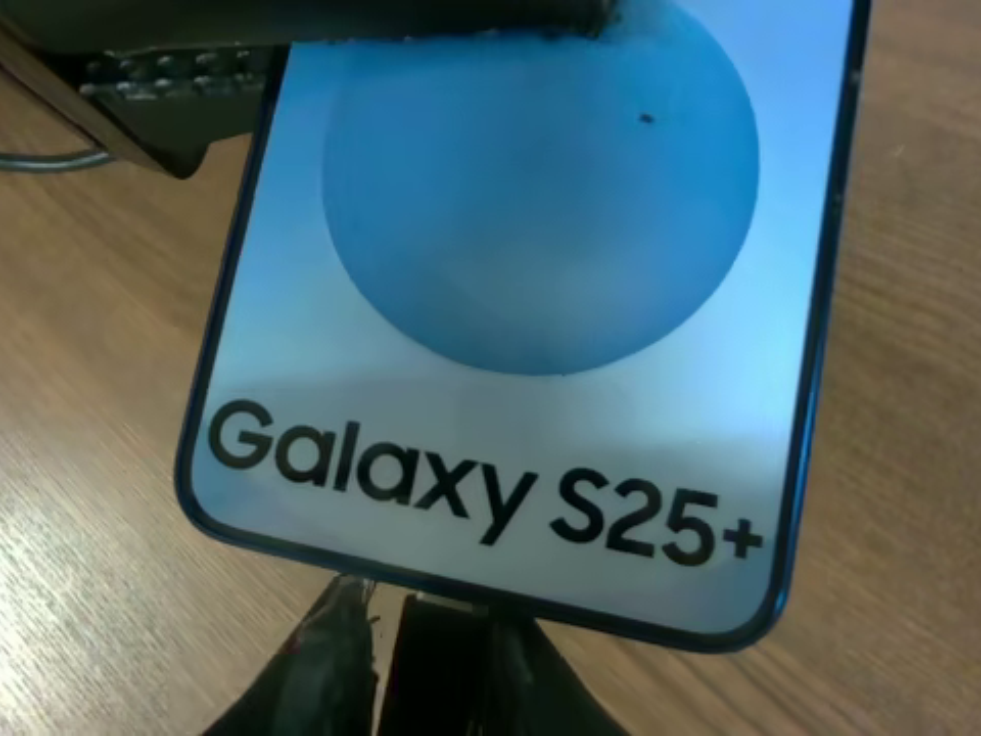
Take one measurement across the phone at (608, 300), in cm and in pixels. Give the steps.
Actual span: about 7.5 cm
Endpoints: (228, 247), (825, 331)
Apparent span = sqrt((825 - 228)^2 + (331 - 247)^2) = 603 px
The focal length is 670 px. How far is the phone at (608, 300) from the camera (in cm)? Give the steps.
Distance from the camera = focal length * actual span / apparent span = 670 * 7.5 / 603 = 8.3 cm
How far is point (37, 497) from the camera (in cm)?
31.7
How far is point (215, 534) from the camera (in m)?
0.08
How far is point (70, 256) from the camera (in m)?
0.38
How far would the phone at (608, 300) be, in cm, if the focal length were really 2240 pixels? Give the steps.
Distance from the camera = focal length * actual span / apparent span = 2240 * 7.5 / 603 = 27.9 cm
